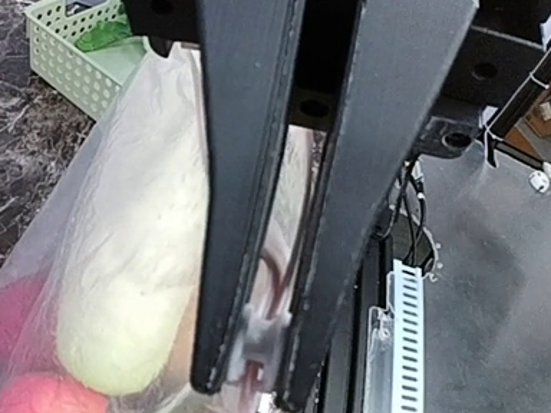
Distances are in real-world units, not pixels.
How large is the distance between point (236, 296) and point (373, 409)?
15.96 inches

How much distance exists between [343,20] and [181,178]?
4.80 inches

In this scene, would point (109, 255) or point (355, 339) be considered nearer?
point (109, 255)

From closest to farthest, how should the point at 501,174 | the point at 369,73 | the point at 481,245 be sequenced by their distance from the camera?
the point at 369,73 < the point at 481,245 < the point at 501,174

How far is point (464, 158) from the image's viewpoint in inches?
29.39

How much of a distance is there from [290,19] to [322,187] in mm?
28

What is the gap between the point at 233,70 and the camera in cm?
7.6

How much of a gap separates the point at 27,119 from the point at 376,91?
0.50m

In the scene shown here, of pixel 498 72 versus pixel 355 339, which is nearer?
pixel 498 72

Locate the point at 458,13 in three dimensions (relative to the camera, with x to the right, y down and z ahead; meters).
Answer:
(0.031, -0.032, 0.074)

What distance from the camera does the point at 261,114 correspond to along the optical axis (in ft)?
0.25

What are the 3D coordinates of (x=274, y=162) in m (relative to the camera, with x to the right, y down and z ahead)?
(0.000, -0.007, 0.077)

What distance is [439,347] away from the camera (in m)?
0.50

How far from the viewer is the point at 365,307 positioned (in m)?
0.50

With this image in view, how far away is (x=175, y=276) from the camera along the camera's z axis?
0.676 ft

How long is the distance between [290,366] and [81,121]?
50.2 centimetres

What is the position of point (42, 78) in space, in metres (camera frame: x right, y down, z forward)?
(-0.275, -0.150, 0.523)

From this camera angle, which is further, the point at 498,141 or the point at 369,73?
the point at 498,141

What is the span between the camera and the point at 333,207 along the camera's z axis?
2.94 inches

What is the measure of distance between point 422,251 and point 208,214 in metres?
0.54

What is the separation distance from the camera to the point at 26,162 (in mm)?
451

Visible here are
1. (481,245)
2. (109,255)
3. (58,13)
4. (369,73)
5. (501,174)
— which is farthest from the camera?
(501,174)

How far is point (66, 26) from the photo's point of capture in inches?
21.26
